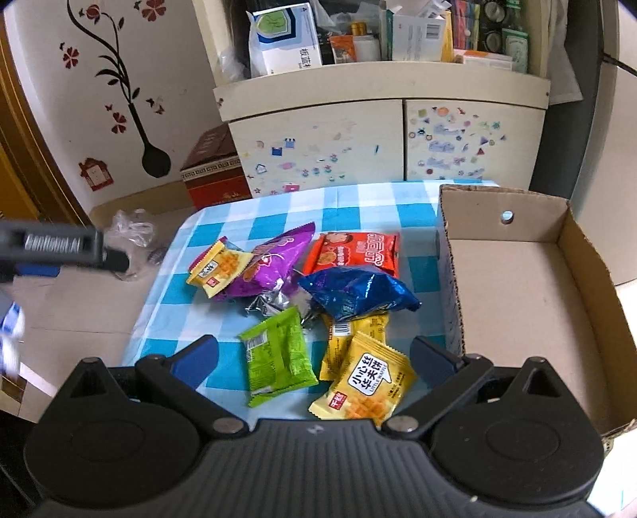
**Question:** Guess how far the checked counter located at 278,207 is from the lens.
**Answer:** approximately 0.461 m

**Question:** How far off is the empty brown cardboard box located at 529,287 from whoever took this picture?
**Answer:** approximately 0.270 m

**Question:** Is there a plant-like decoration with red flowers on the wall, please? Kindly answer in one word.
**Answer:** Yes

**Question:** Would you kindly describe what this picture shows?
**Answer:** A black gripper faces a table with a blue and white checked cloth, where a pile of colourful snack packets lies beside an empty cardboard box, with a sticker-covered white cabinet behind.

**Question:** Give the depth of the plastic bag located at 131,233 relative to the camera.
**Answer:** approximately 0.733 m

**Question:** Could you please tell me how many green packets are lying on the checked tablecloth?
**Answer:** One green packet

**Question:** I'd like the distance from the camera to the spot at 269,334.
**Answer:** approximately 0.277 m

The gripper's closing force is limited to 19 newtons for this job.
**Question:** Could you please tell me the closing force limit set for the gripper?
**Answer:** 19 newtons

